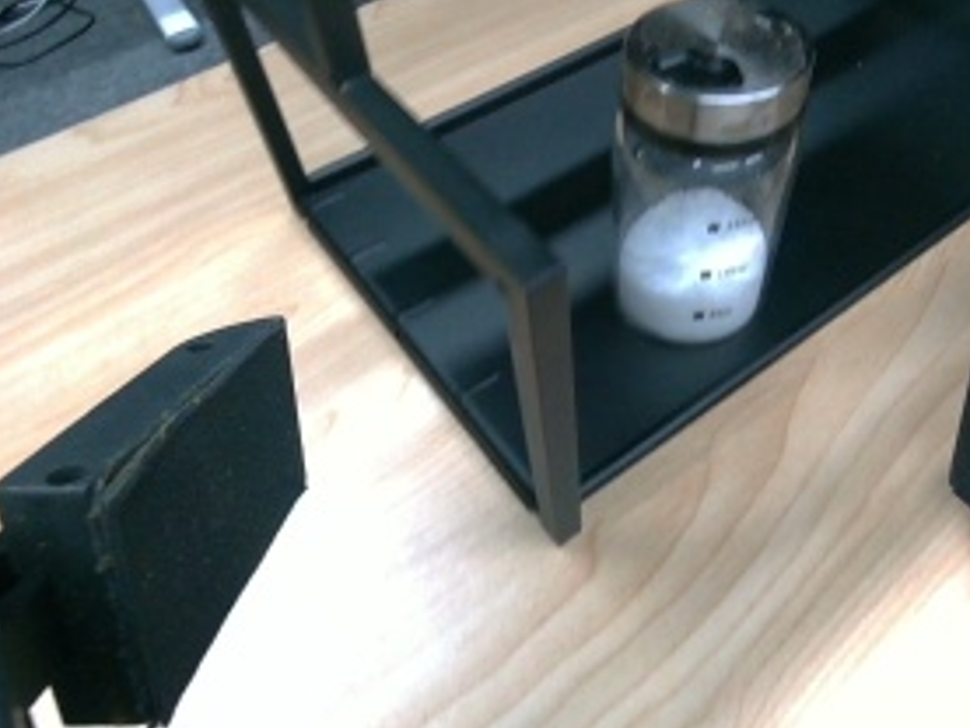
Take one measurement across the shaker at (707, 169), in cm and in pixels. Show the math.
Real size ≈ 5.5 cm
Edges: (613, 154), (792, 183)
Apparent size = sqrt((792 - 613)^2 + (183 - 154)^2) = 181 px
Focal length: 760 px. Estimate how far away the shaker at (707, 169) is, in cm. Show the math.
Distance from the camera = focal length * real size / apparent size = 760 * 5.5 / 181 = 23.1 cm
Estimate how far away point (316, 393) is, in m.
0.269
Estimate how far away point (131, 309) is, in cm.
29.4
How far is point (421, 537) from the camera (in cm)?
23.5
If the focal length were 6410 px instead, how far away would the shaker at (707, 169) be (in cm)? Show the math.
Distance from the camera = focal length * real size / apparent size = 6410 * 5.5 / 181 = 194.8 cm
